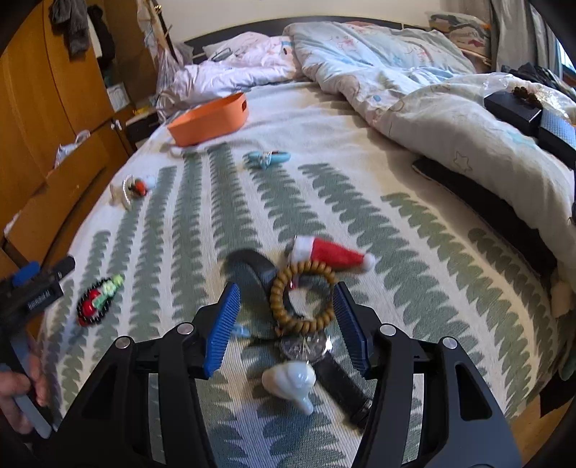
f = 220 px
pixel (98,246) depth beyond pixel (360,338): 206 millimetres
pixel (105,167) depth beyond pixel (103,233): 665 millimetres
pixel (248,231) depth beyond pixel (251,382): 87 millimetres
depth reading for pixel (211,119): 429 millimetres
